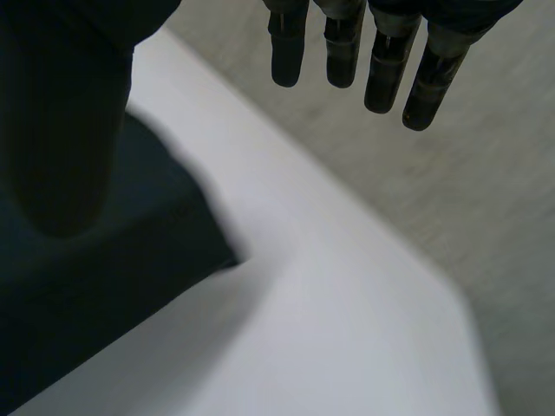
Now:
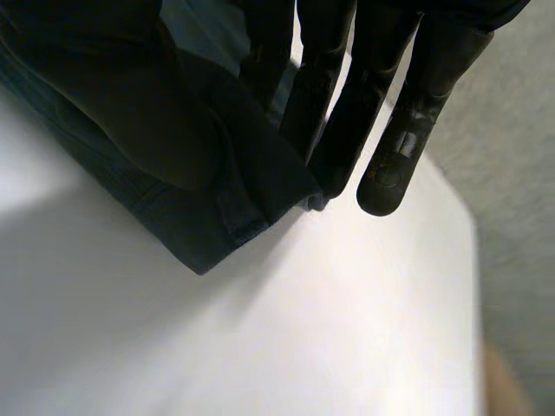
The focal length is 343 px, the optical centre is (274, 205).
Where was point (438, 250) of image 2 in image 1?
[439, 353]
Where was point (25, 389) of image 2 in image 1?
out of view
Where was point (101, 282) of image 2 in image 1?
out of view
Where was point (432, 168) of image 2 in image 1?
[410, 253]
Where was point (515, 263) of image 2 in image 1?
[513, 333]
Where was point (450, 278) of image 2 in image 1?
[458, 383]
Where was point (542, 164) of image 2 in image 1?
[513, 235]
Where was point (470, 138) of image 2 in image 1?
[440, 218]
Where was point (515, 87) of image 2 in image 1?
[470, 170]
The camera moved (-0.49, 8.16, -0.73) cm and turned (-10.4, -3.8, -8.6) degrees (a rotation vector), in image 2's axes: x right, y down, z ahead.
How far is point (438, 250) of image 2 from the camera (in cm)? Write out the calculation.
Match in image 1: (439, 353)
Lens distortion: small
Without the rotation = (439, 353) rotated by (10.4, 3.8, 8.6) degrees = (437, 311)
Parallax in y = 311 − 250 = 61 px
Pixels from centre = 311 − 205 = 106 px
Depth = (focal length × move down − pixels from centre × move ahead) / parallax = (343 × 8.16 − 106 × (-0.73)) / 61 = (2798.88 − (-77.38)) / 61 = 2876.26 / 61 = 47.2 cm
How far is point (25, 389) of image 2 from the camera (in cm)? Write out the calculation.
Match in image 1: out of view, so can't triangulate
Depth by eye ≈ 12.7 cm
